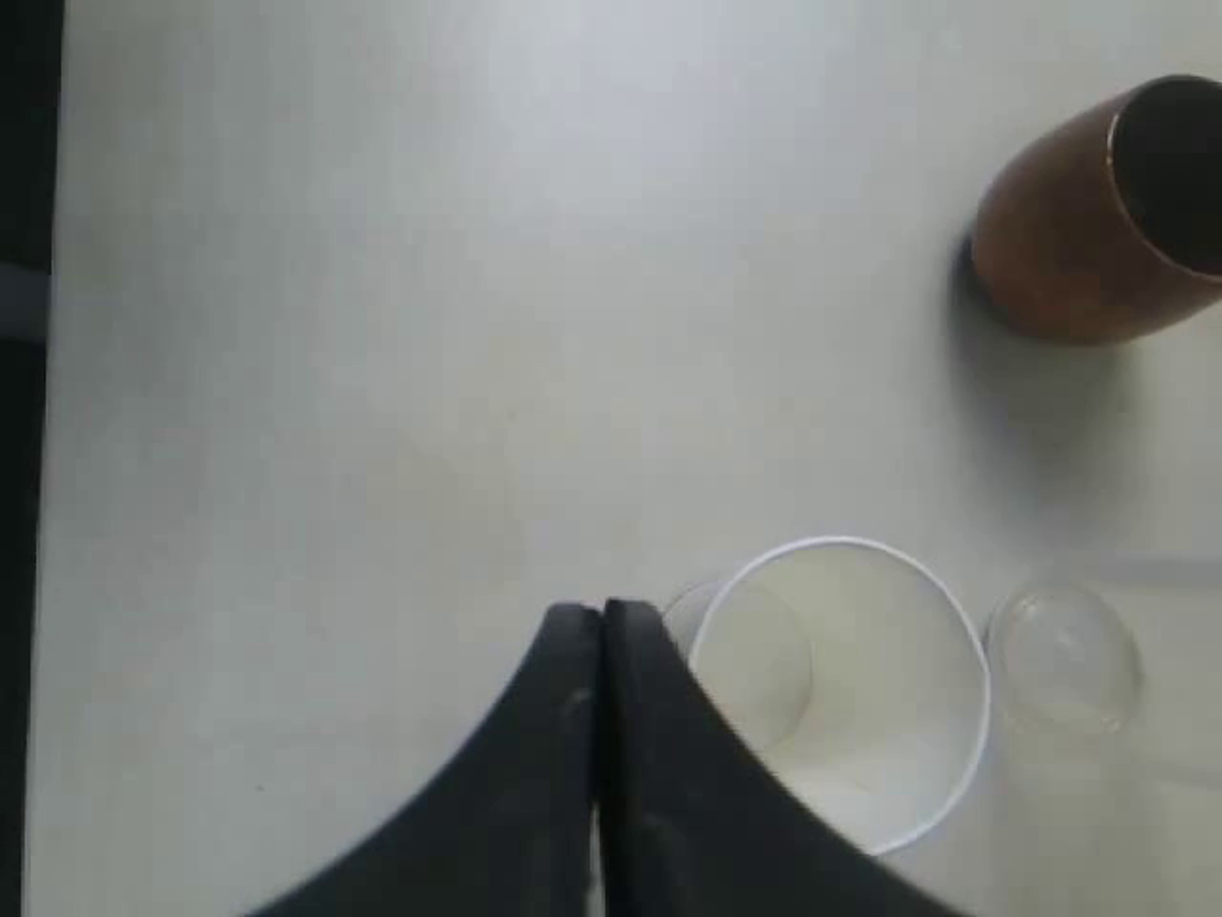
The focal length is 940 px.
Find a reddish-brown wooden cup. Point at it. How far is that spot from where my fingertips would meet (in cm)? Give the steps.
Where the fingertips would meet: at (604, 668), depth: about 12.0 cm
Reddish-brown wooden cup: at (1098, 213), depth: about 27.8 cm
Forward = object depth - fingertip depth = 27.8 - 12.0 = 15.8 cm
Right of the fingertips: about 14.4 cm
Down from the fingertips: about -9.2 cm
Distance = sqrt(forward^2 + right^2 + down^2) = sqrt(15.8^2 + 14.4^2 + (-9.2)^2) = 23.3 cm
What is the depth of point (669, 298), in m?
0.33
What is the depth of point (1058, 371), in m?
0.35
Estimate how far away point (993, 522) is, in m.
0.33
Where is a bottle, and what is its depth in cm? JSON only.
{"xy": [1064, 660], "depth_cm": 32.5}
